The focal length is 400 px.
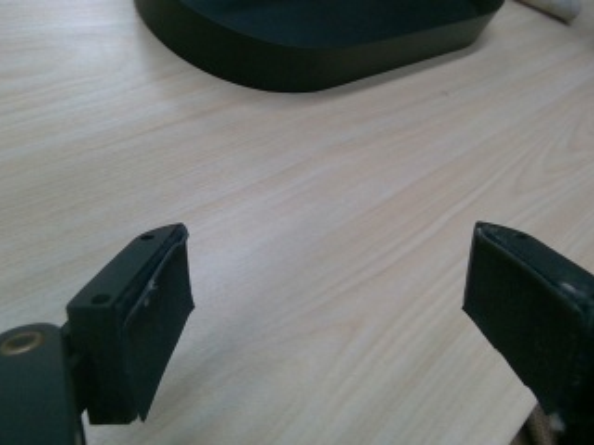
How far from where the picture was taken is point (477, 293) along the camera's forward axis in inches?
3.75

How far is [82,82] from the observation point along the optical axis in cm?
18.3

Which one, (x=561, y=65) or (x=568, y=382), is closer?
(x=568, y=382)

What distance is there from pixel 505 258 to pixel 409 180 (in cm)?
13.6

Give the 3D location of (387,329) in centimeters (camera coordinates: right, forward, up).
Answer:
(3.7, 16.7, -4.4)

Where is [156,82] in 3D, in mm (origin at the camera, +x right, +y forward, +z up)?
(-69, 197, 69)

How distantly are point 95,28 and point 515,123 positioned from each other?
0.873ft

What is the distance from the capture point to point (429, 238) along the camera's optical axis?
0.656ft

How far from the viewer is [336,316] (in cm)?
16.3

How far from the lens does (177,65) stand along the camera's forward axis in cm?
20.7

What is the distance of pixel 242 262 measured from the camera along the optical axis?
0.16m

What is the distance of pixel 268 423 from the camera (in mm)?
135

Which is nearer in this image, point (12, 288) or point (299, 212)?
point (12, 288)

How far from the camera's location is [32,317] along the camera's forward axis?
5.10 inches

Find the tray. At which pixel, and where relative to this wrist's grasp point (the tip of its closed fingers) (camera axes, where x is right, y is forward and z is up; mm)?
(305, 63), offset (-3, 94, 89)

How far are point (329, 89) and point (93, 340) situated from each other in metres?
0.20

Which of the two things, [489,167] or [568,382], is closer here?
[568,382]

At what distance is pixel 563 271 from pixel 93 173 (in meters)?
0.16
